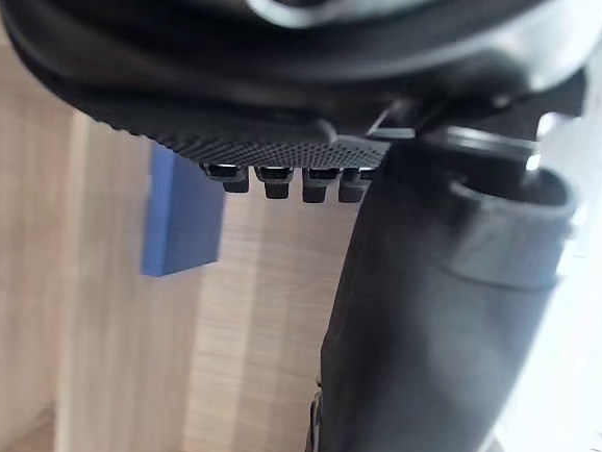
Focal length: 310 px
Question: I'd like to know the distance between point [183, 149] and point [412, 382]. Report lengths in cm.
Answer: Approximately 7.2 cm.

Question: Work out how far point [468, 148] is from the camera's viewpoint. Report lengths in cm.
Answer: The camera is 4.7 cm from point [468, 148].

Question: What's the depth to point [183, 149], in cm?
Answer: That's 7.8 cm.

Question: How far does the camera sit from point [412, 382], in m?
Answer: About 0.054 m.

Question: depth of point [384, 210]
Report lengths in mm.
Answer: Roughly 57 mm.

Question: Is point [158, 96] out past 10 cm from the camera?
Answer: no

